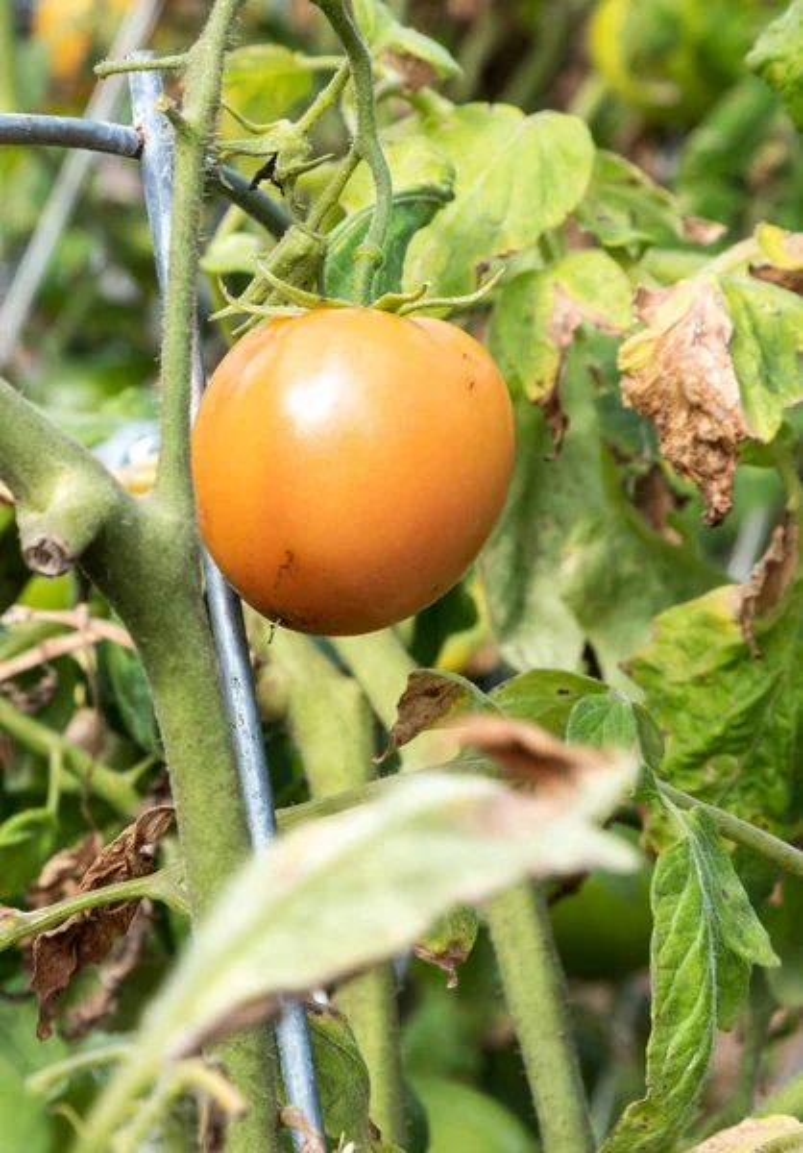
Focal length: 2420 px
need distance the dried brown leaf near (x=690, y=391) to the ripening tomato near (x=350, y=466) In the real scene, the dried brown leaf near (x=690, y=391) and the ripening tomato near (x=350, y=466) are separated by 14 cm, point to point.
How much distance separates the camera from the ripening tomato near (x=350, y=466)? The ripening tomato near (x=350, y=466) lies at roughly 51 cm from the camera.
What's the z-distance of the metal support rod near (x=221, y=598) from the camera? The range from the camera to the metal support rod near (x=221, y=598) is 55 cm.
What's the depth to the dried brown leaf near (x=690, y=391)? The range from the camera to the dried brown leaf near (x=690, y=391) is 62 cm.
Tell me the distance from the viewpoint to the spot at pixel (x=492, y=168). The estimated depth of the spot at pixel (x=492, y=168) from the camera is 71 cm.
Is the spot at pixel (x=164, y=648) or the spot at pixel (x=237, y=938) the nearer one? Between the spot at pixel (x=164, y=648) and the spot at pixel (x=237, y=938), the lens is nearest to the spot at pixel (x=237, y=938).
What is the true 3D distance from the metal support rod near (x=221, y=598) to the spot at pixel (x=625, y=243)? The metal support rod near (x=221, y=598) and the spot at pixel (x=625, y=243) sit about 22 cm from each other.
